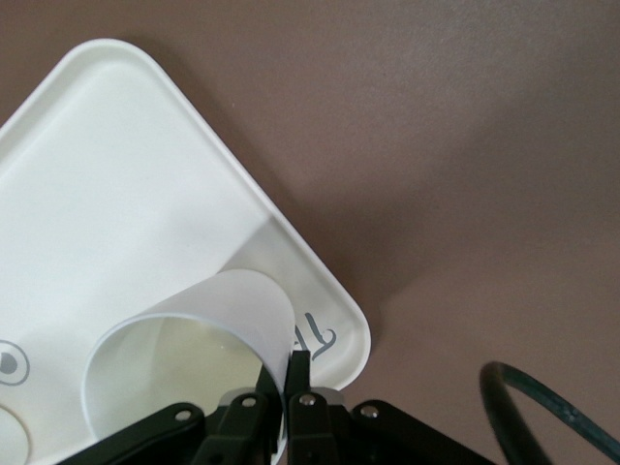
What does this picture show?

It shows a black gripper at a white cup on a white tray, which rests on a brown surface.

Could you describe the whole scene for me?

A white tray with rounded corners lies on a plain brown surface, and a white cup is tipped over near one of its corners. Black gripper fingers with metal screws reach in from the bottom edge and appear to hold the cup's side. A dark cable curves through the lower right, and part of another round white object shows at the lower left.

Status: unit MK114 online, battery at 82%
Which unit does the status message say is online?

The unit online is MK114.

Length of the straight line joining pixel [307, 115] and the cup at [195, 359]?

~0.136 m

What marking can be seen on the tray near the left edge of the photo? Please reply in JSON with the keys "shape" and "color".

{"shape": "a circle with a small dark shape inside", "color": "grey"}

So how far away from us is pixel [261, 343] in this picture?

~0.133 m

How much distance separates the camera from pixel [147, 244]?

~0.209 m

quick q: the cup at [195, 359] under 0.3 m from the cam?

yes

